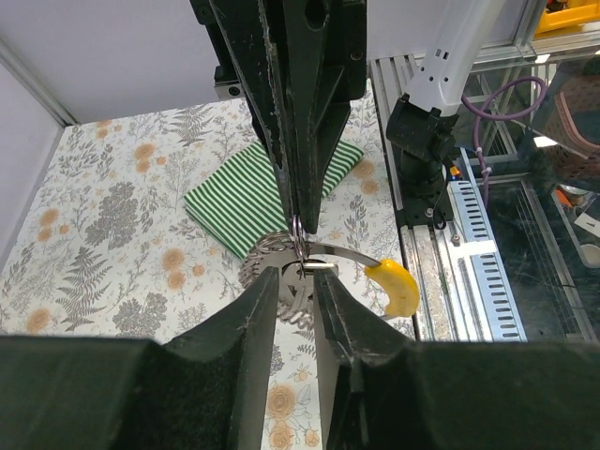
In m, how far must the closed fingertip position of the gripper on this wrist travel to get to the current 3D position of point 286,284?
0.022

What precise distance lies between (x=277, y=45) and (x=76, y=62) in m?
0.836

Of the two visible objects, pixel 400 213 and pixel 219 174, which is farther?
pixel 219 174

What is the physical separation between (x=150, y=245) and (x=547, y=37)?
86.8cm

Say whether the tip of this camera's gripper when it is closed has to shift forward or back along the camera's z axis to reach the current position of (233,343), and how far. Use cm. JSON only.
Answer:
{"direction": "back", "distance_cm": 7.8}

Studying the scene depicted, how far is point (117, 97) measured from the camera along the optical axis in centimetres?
83.7

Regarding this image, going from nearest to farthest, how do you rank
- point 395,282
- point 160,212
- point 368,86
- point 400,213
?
point 395,282 → point 400,213 → point 160,212 → point 368,86

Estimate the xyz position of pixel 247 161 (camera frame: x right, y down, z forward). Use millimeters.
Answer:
(-98, -124, 663)

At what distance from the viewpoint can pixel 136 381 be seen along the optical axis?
0.032 meters

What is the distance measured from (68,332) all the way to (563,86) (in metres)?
0.945

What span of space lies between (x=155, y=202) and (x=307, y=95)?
1.992ft

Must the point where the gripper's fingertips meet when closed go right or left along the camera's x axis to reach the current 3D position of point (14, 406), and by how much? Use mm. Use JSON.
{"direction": "left", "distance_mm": 20}

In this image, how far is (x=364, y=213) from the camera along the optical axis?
0.588m

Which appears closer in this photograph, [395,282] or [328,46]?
[328,46]

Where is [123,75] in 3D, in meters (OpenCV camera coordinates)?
(-0.391, -0.338, 0.790)

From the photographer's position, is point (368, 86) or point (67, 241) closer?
point (67, 241)

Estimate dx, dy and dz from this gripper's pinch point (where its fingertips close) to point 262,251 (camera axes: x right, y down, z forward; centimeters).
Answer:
(-1.4, -0.9, 1.7)

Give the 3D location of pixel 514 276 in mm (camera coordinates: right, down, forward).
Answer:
(291, 63, 495)

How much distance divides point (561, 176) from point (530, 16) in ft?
1.124

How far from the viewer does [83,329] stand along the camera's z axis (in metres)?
0.566

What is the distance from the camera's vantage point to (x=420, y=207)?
56.4 centimetres

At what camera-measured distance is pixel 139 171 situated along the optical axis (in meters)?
0.726

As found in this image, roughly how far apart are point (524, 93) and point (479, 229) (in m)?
0.310

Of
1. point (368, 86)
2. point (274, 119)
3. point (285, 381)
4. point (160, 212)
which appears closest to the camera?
point (274, 119)

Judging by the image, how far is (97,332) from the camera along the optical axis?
559 mm

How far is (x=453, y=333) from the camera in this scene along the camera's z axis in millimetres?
472

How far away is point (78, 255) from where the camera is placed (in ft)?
2.110
